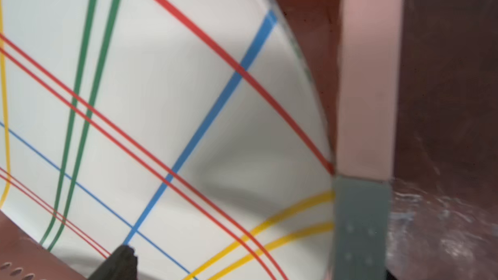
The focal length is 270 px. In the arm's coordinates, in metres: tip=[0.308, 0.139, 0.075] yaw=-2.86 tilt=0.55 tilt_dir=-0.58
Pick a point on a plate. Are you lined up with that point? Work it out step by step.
Plate: pixel (75, 33)
Going straight down, the gripper lands at: (254, 236)
Error right in the picture ≈ -0.047 m
Error up in the picture ≈ 0.071 m
Picture right, in the arm's axes = (cos(yaw), sin(yaw)) = (cos(-2.86), sin(-2.86)) = (-0.961, -0.278)
Picture up, in the arm's axes = (-sin(yaw), cos(yaw)) = (0.278, -0.961)
Move = error right · picture right + error up · picture up = -0.047 · (-0.961, -0.278) + 0.071 · (0.278, -0.961) = (0.065, -0.055) m
Target = tip + move = (0.308, 0.139) + (0.065, -0.055) = (0.373, 0.084) m
Length of the move = √(0.065² + (-0.055)²) = 0.085 m
Lined up (within 0.02 m)? 0.085 ≥ 0.02, so no
